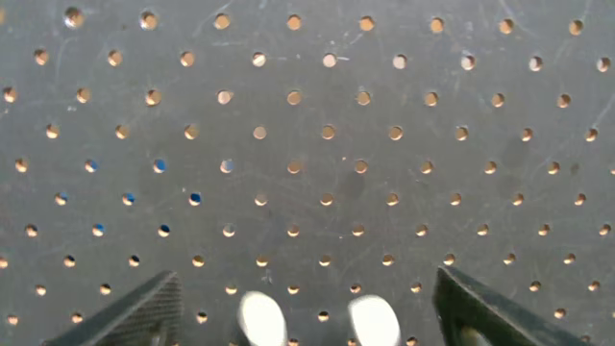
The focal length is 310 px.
**Say the depth of pixel (x=470, y=276).**
It's 13.3 cm away.

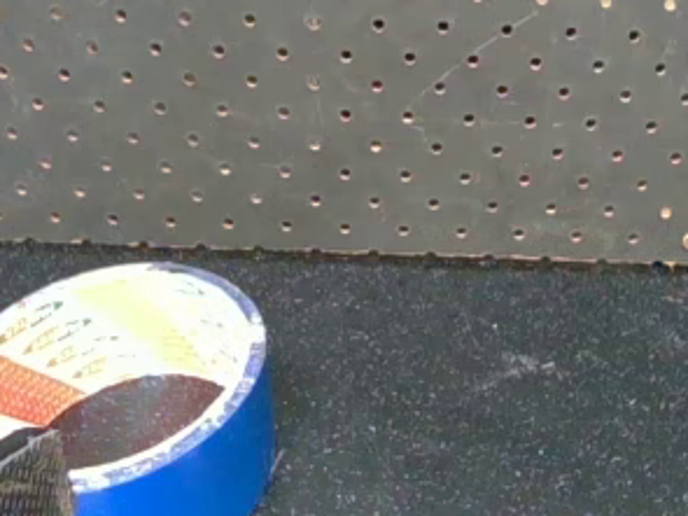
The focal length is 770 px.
**Say the depth of pixel (x=47, y=365).**
It's 26.3 cm away.

